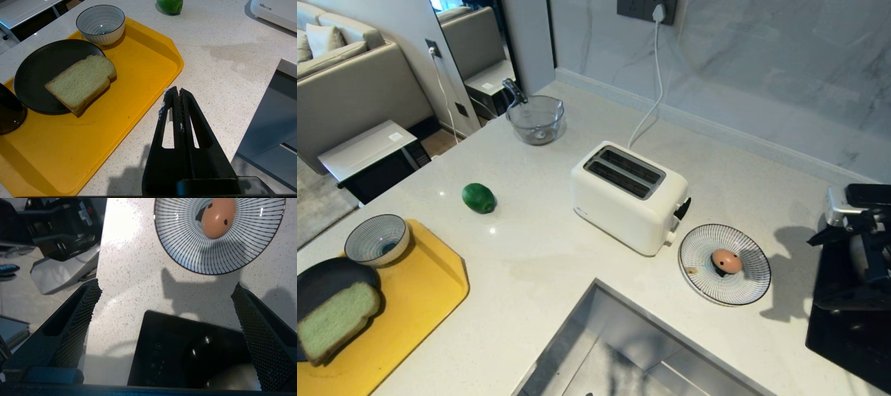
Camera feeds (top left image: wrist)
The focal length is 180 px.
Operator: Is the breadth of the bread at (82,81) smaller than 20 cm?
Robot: yes
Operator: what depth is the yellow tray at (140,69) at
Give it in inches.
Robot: 17.2 in
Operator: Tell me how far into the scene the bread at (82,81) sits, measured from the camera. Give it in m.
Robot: 0.372 m
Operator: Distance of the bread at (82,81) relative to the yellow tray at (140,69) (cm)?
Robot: 13.3 cm
